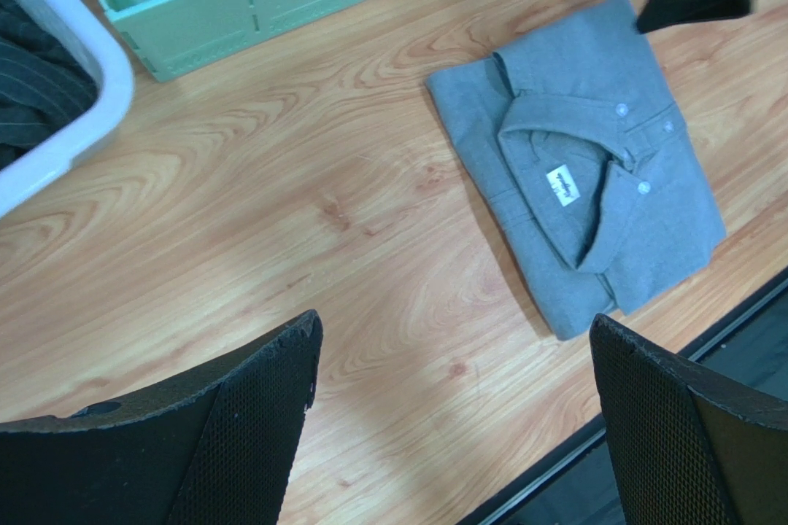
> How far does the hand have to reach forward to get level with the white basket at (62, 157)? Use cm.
About 12.2 cm.
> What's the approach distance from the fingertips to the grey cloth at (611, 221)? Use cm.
Something like 23.1 cm.
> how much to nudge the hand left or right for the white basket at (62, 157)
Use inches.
Best guess: 8.3 in left.
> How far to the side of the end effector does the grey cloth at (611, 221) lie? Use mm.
Just about 140 mm right.
